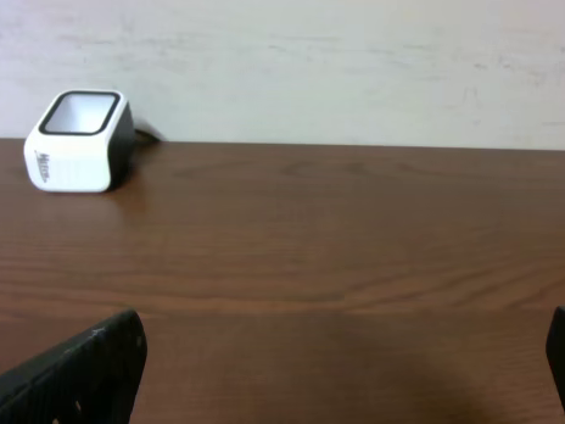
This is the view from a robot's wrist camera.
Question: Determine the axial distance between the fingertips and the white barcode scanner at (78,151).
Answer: Around 0.322 m

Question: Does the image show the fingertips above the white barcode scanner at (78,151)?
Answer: No

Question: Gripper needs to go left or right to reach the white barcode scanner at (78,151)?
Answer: Left

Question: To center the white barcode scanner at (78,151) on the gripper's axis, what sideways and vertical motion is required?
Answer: Left 0.278 m / down 0.050 m

